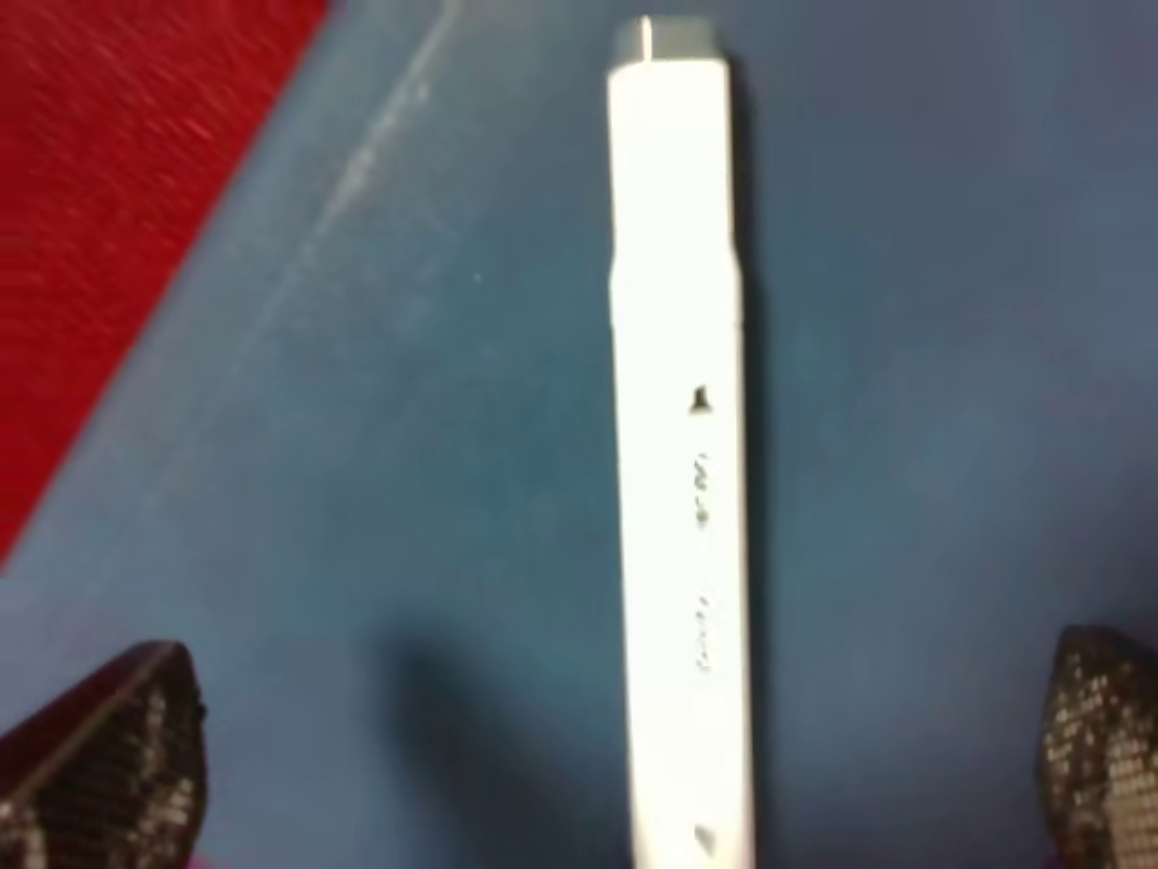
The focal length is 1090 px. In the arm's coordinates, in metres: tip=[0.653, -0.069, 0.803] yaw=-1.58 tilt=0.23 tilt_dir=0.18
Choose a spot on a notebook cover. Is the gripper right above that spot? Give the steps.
Notebook cover: pixel (400, 471)
Spot straight below the gripper: (618, 651)
Gap right in the picture ≈ -0.029 m
Gap up in the picture ≈ 0.021 m
Picture right, in the arm's axes = (cos(yaw), sin(yaw)) = (cos(-1.58), sin(-1.58)) = (-0.009, -1.000)
Picture up, in the arm's axes = (-sin(yaw), cos(yaw)) = (1.000, -0.009)
Move = gap right × picture right + gap up × picture up = -0.029 × (-0.009, -1.000) + 0.021 × (1.000, -0.009) = (0.021, 0.029) m
Goal = tip + move = (0.653, -0.069) + (0.021, 0.029) = (0.674, -0.040) m
Distance to move = √(0.021² + 0.029²) = 0.036 m
Lined up (within 0.02 m)? 0.036 ≥ 0.02, so no
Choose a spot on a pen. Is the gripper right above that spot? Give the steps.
Pen: pixel (679, 455)
Spot straight below the gripper: (618, 651)
Gap right in the picture ≈ 0.008 m
Gap up in the picture ≈ 0.026 m
Picture right, in the arm's axes = (cos(yaw), sin(yaw)) = (cos(-1.58), sin(-1.58)) = (-0.009, -1.000)
Picture up, in the arm's axes = (-sin(yaw), cos(yaw)) = (1.000, -0.009)
Move = gap right × picture right + gap up × picture up = 0.008 × (-0.009, -1.000) + 0.026 × (1.000, -0.009) = (0.026, -0.008) m
Goal = tip + move = (0.653, -0.069) + (0.026, -0.008) = (0.679, -0.077) m
Distance to move = √(0.026² + (-0.008)²) = 0.027 m
Lined up (within 0.02 m)? 0.027 ≥ 0.02, so no
